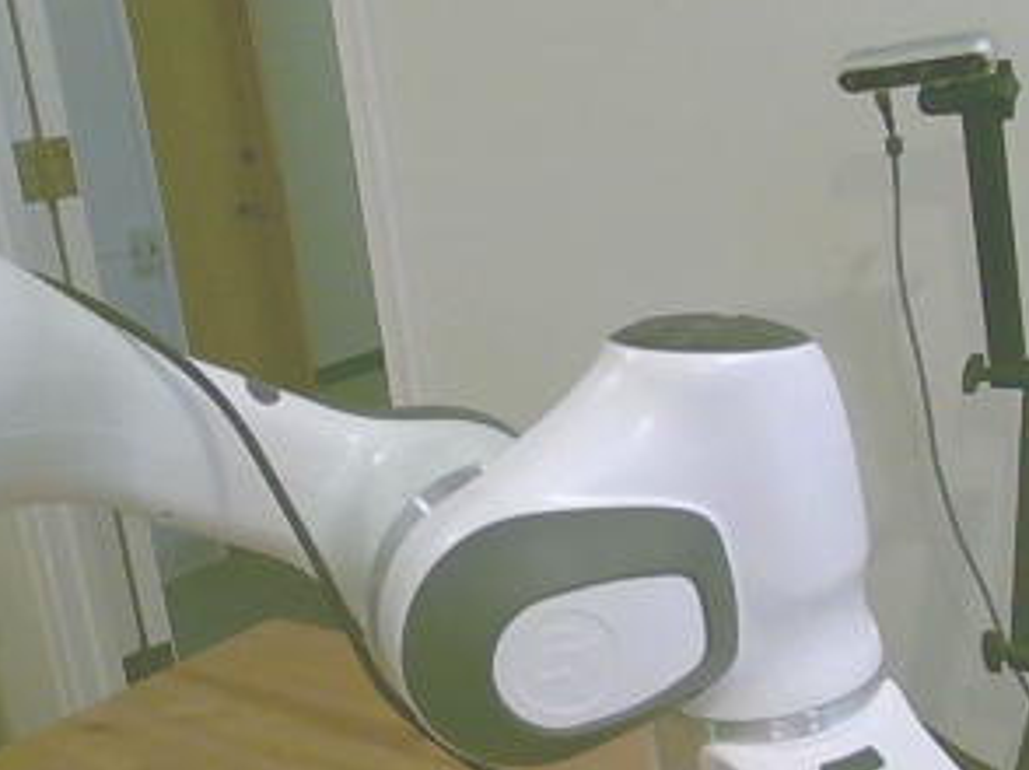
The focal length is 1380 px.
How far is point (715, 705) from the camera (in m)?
0.473
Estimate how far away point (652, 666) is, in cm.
43.0
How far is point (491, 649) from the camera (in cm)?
41.8
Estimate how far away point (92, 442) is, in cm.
46.6
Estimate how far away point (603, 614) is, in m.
0.423
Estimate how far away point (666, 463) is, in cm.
43.9
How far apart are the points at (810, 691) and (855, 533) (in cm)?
5.5
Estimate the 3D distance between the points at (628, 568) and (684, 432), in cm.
5.0
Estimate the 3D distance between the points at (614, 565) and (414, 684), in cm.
7.4
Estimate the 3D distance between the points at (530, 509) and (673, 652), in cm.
6.4
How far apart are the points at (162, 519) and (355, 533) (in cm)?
7.0
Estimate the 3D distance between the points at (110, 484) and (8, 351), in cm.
10.6
